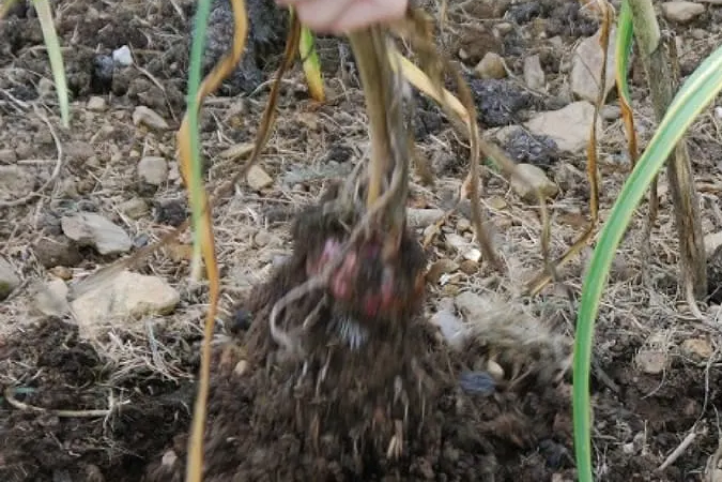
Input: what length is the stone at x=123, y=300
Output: Best guess, 0.058 meters.
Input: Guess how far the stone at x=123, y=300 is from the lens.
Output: It's roughly 1.020 meters from the lens.
